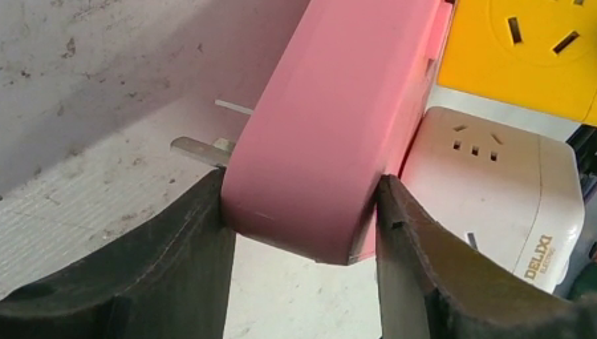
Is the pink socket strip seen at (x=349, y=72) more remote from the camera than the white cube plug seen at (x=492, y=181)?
No
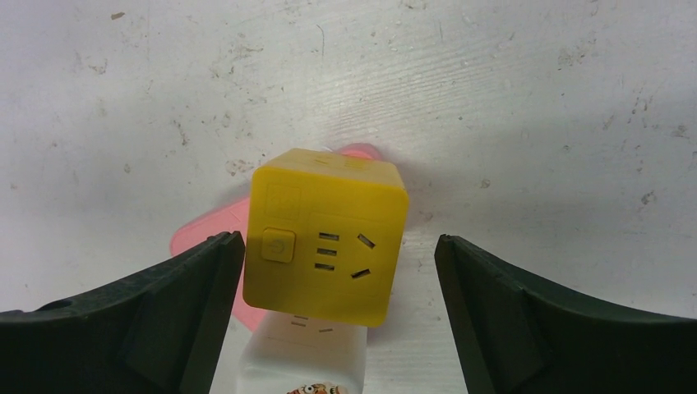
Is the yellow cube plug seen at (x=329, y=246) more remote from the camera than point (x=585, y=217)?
No
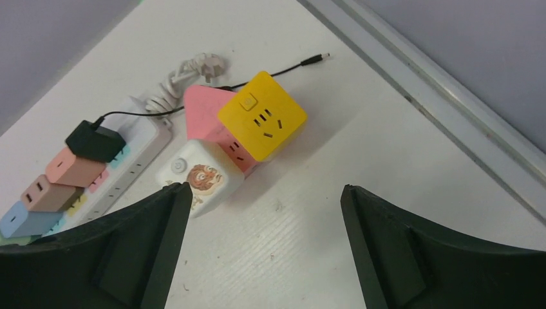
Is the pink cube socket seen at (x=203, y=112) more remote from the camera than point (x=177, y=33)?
No
